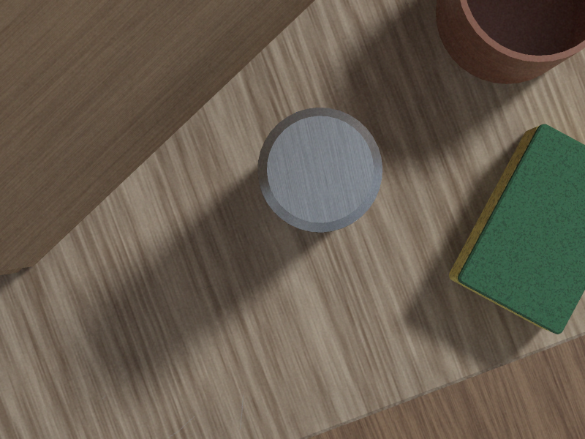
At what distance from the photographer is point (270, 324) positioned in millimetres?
603

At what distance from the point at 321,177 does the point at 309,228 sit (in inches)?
0.88

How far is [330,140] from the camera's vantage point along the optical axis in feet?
1.542

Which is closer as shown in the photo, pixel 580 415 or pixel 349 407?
pixel 349 407

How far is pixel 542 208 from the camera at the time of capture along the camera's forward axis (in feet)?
1.853

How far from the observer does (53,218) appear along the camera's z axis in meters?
0.530

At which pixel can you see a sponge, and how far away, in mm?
(532,233), 565 mm

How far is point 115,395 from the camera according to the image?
60.3cm

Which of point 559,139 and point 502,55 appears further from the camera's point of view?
point 559,139

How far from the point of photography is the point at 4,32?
267mm

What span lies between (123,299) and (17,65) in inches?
12.59

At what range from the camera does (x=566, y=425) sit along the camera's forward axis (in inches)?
51.25

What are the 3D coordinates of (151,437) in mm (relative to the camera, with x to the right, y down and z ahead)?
(-76, 118, 603)

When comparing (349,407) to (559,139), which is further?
(349,407)

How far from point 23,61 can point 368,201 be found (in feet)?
0.679

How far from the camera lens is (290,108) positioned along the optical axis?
0.604 m

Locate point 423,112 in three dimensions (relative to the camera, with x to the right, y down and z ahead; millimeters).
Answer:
(71, -58, 604)

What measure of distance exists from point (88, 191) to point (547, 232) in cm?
23.0
